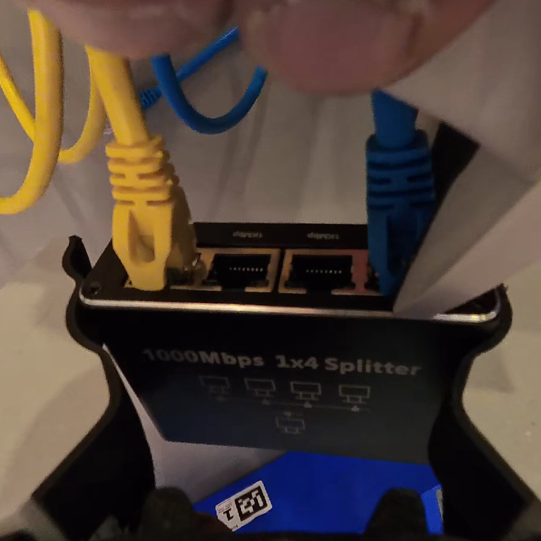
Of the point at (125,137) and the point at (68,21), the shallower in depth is the point at (68,21).
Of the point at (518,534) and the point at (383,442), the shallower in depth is the point at (518,534).
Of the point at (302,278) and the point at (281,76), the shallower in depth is the point at (281,76).
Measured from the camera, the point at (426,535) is 52 mm away.
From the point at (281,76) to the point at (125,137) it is 46 mm.
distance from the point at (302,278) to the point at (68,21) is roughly 66 mm
